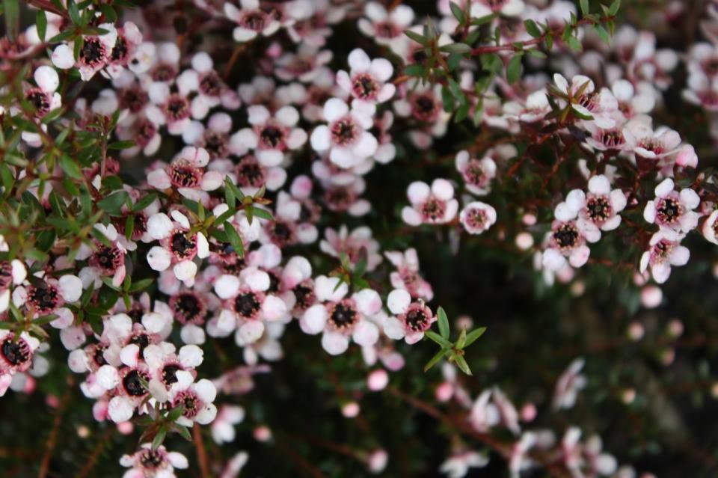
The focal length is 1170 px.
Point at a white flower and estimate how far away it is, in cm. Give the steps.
Location: (345, 134)
Endpoints: (325, 102), (360, 161)
Span in pixels = √((360 − 325)² + (161 − 102)²) = 69 px
Physical span ≈ 1.3 cm
Distance from the camera = focal length × physical span ÷ span in pixels = 1170 × 1.3 ÷ 69 = 22.0 cm
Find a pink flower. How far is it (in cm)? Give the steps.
Location: (341, 316)
Endpoints: (313, 305), (378, 331)
Span in pixels = √((378 − 313)² + (331 − 305)²) = 70 px
Physical span ≈ 1.3 cm
Distance from the camera = focal length × physical span ÷ span in pixels = 1170 × 1.3 ÷ 70 = 21.7 cm
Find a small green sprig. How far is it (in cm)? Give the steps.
Location: (452, 346)
Endpoints: (439, 307), (466, 374)
Span in pixels = √((466 − 439)² + (374 − 307)²) = 72 px
Physical span ≈ 1.3 cm
Distance from the camera = focal length × physical span ÷ span in pixels = 1170 × 1.3 ÷ 72 = 21.1 cm
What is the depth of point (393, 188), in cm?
26.5
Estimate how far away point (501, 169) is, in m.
0.24
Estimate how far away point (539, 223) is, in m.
0.23
